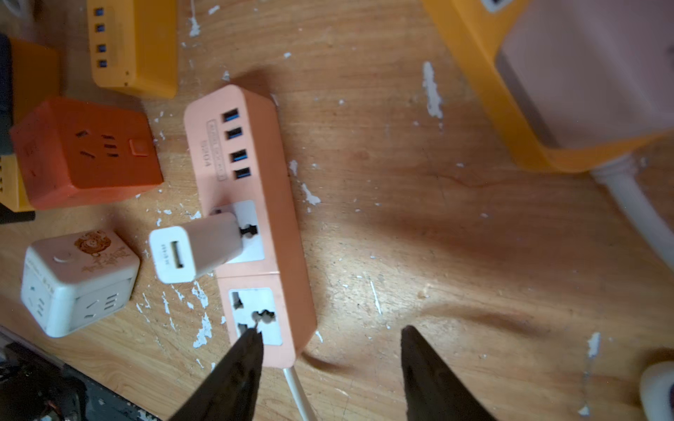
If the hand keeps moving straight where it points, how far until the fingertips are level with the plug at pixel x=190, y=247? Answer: 1.2 inches
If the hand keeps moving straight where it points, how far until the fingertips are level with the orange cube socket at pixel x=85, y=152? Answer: 3.8 inches
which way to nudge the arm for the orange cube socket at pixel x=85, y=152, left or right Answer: left
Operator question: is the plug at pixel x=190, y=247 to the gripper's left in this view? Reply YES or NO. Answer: YES
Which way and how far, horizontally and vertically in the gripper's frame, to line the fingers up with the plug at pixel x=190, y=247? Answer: left by 2.7 inches / up by 0.8 inches
